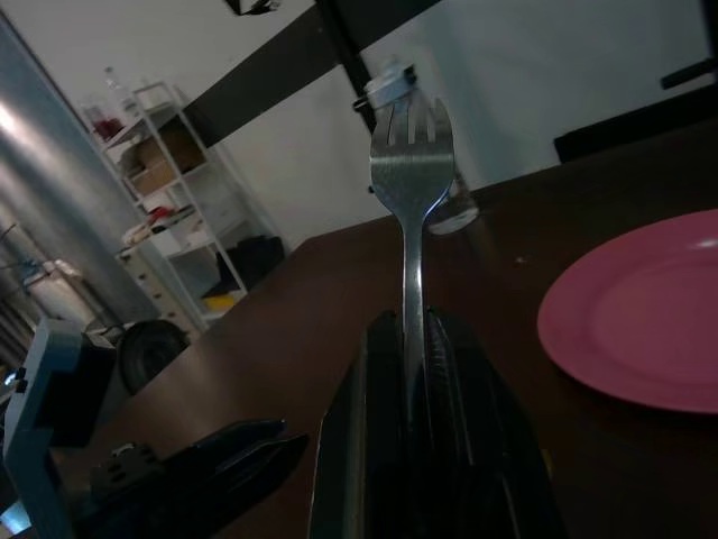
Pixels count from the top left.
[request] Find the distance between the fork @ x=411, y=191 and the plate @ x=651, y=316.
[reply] Straight line: 0.280 m.
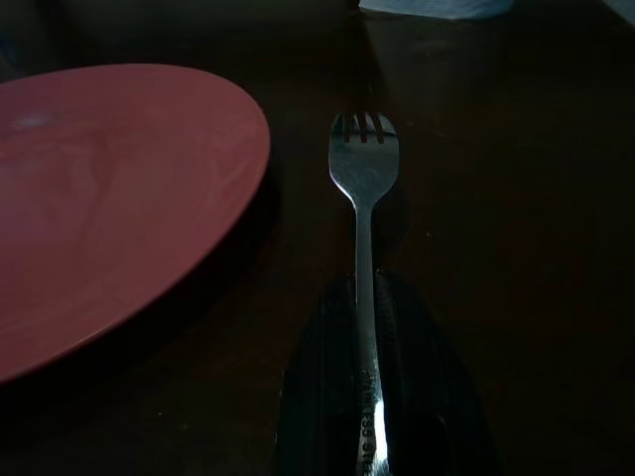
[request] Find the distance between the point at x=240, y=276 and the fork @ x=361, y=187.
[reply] Straight line: 0.053 m.
